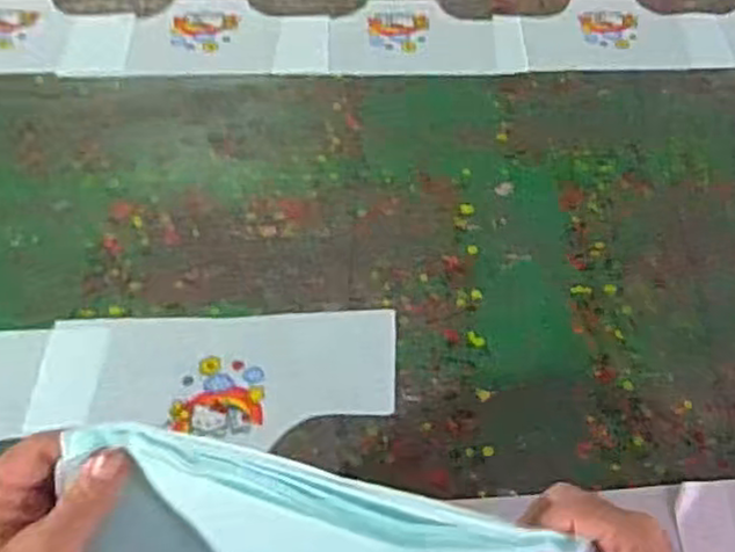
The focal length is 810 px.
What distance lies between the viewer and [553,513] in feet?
1.577

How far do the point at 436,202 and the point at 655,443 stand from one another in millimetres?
344

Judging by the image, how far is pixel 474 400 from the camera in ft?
2.355

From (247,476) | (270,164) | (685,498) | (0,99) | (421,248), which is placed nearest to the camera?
(247,476)

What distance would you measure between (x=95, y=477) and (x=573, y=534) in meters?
0.273

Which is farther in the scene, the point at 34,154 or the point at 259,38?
the point at 259,38

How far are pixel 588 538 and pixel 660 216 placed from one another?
0.453m

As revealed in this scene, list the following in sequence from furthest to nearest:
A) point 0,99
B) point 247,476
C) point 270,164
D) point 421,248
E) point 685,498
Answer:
point 0,99 → point 270,164 → point 421,248 → point 685,498 → point 247,476

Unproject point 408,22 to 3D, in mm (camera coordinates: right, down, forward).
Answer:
(61, -325, 1059)

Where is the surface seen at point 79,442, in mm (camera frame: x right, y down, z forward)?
(-152, 93, 486)

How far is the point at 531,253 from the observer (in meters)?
0.813

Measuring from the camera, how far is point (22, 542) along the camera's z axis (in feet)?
1.520

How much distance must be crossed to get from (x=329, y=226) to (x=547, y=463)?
340 mm

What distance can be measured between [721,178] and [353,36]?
492mm

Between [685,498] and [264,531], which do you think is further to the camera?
[685,498]

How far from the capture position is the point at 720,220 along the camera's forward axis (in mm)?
808

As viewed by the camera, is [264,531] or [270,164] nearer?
[264,531]

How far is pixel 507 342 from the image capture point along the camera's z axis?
2.469ft

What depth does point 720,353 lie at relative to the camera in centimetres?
71.5

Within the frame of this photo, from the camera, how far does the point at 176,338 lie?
2.605 ft

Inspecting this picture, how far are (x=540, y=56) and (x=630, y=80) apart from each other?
0.118 m

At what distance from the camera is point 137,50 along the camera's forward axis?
1062mm

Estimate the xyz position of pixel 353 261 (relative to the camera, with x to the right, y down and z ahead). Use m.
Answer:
(-0.007, -0.014, 0.831)
